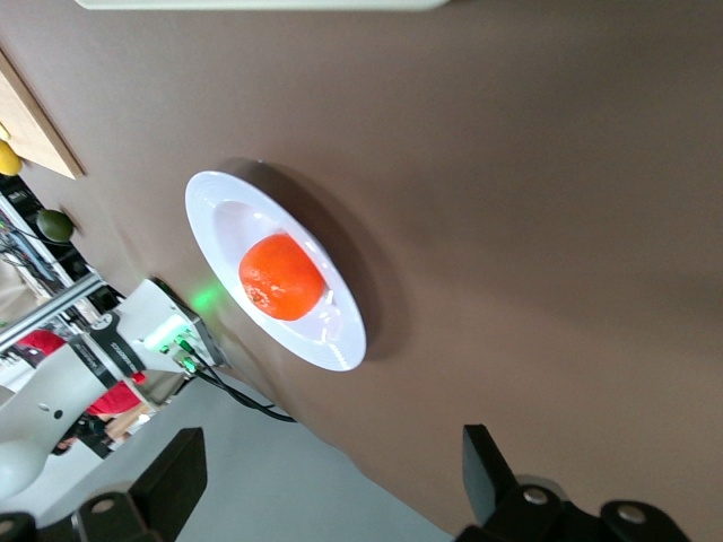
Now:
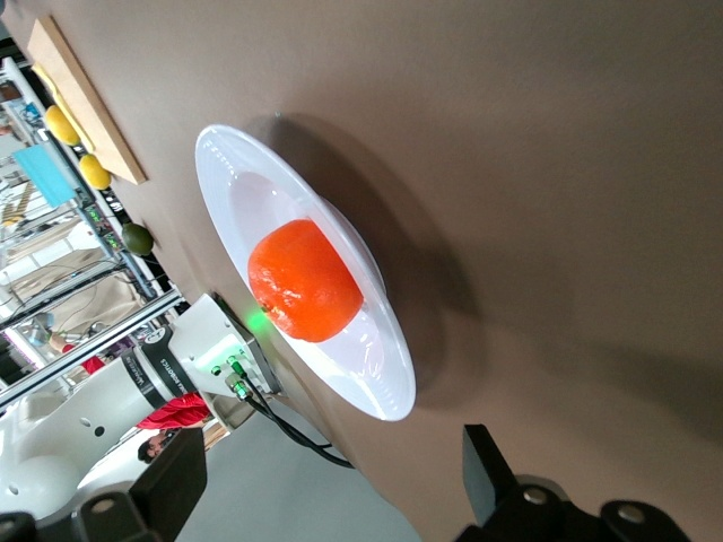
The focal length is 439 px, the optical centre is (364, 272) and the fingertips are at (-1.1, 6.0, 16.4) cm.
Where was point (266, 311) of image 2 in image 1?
[255, 300]
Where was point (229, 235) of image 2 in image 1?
[206, 240]
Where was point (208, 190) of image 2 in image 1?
[193, 210]
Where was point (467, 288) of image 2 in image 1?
[397, 281]
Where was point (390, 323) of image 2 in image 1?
[352, 306]
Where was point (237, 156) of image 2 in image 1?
[230, 192]
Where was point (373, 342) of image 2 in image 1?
[331, 317]
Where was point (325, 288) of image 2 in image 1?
[301, 283]
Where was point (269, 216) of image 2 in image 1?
[244, 227]
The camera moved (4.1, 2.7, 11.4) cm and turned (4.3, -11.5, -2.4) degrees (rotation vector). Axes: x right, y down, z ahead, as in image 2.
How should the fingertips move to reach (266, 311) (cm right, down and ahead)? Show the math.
Match in image 1: (255, 300)
Lens distortion: small
Corrected for the turn = (255, 300) rotated by (-4.3, 11.5, 2.4) degrees = (343, 329)
Shift in x = 343 - 266 = 77 px
Pixels from centre = 343 - 364 = -21 px
Depth = (focal length * move right - pixels from centre * move ahead) / shift = (439 * 4.1 - (-21) * 11.4) / 77 = (1799.9 - (-239.4)) / 77 = 2039.3 / 77 = 26.5 cm
Right of the camera = (x - centre x) * depth / focal length = (266 - 364) * 26.5 / 439 = -5.9 cm
Down from the camera = (y - centre y) * depth / focal length = (311 - 272) * 26.5 / 439 = 2.4 cm
From the fingertips = (right, down, depth) - fingertips = (-5.9, 2.4, 26.5) - (-1.1, 6.0, 16.4) = (-4.8, -3.6, 10.1) cm
If I closed now, would that point be between the fingertips? no
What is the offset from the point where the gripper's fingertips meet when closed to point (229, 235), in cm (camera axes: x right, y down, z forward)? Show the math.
Match in image 1: (206, 240)
Lens distortion: small
Corrected for the turn = (206, 240) rotated by (-4.3, 11.5, 2.4) degrees = (301, 269)
Shift in x = 301 - 229 = 72 px
Pixels from centre = 301 - 364 = -63 px
Depth = (focal length * move right - pixels from centre * move ahead) / shift = (439 * 4.1 - (-63) * 11.4) / 72 = (1799.9 - (-718.2)) / 72 = 2518.1 / 72 = 35.0 cm
Right of the camera = (x - centre x) * depth / focal length = (229 - 364) * 35.0 / 439 = -10.8 cm
Down from the camera = (y - centre y) * depth / focal length = (235 - 272) * 35.0 / 439 = -2.9 cm
From the fingertips = (right, down, depth) - fingertips = (-10.8, -2.9, 35.0) - (-1.1, 6.0, 16.4) = (-9.7, -8.9, 18.6) cm
If I closed now, would that point be between the fingertips? no
